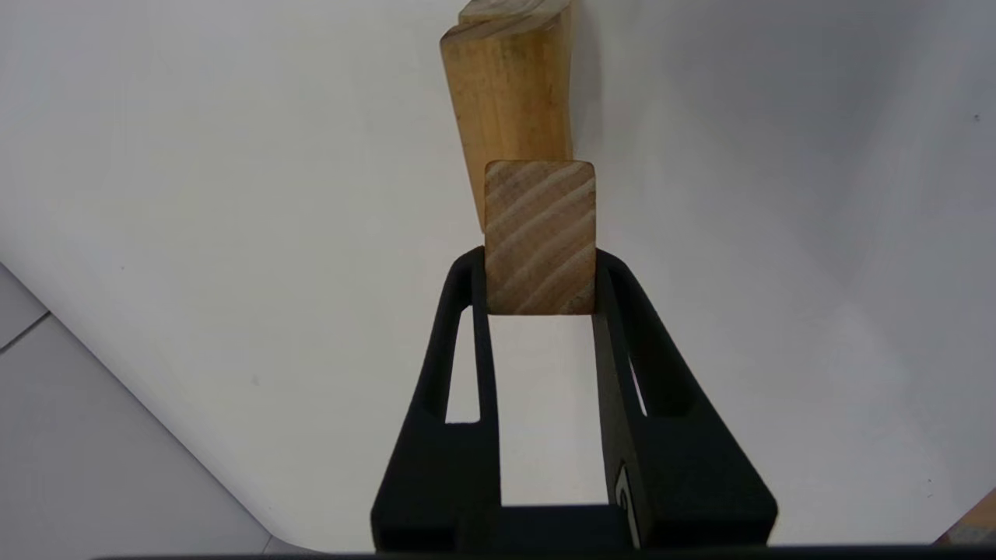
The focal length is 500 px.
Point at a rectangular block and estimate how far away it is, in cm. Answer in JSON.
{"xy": [539, 233], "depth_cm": 11.0}
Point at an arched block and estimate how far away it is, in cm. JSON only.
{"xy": [509, 93], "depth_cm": 12.5}
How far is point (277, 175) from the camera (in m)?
0.224
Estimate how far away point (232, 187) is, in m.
0.236
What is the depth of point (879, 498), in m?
0.276
